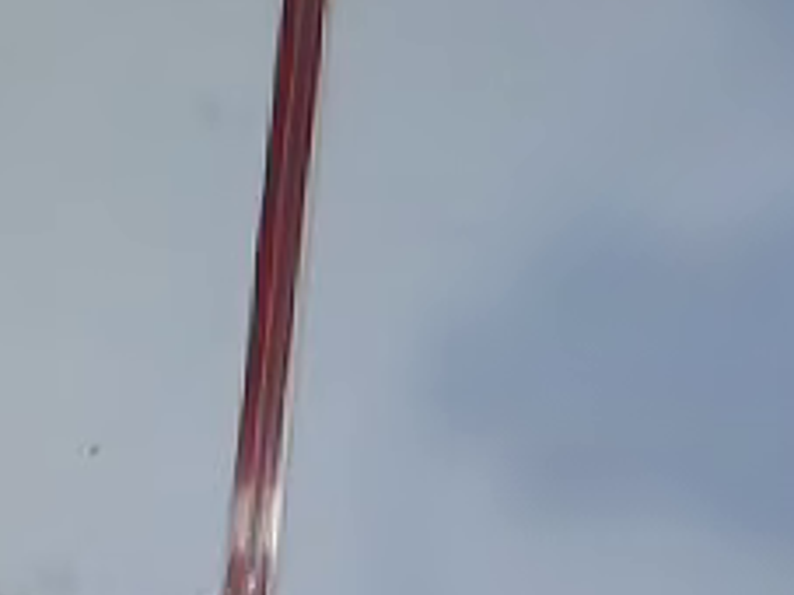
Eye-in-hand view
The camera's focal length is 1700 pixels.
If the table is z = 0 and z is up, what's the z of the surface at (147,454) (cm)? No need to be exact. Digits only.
0
